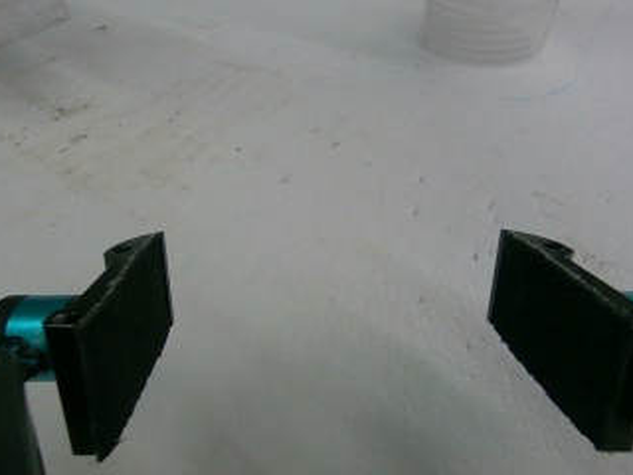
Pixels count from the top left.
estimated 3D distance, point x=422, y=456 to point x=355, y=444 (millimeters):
17
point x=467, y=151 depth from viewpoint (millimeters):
191
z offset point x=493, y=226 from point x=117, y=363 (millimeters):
91
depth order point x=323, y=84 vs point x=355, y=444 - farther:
point x=323, y=84
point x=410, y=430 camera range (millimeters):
113
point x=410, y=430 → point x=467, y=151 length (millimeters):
124
